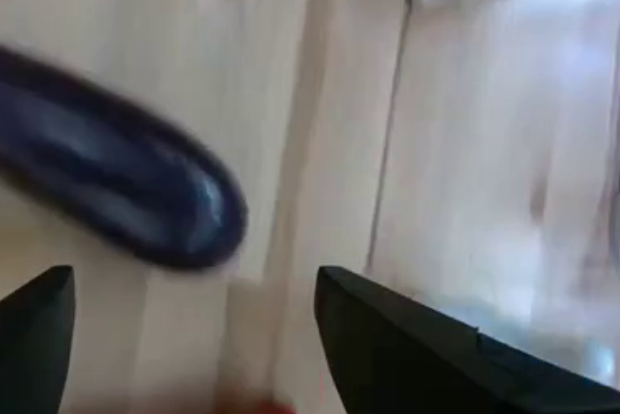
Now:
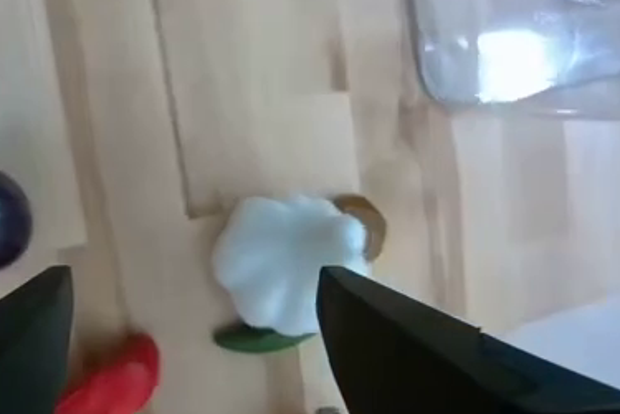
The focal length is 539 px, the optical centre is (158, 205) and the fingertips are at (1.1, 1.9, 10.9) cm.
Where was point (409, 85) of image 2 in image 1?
[599, 238]
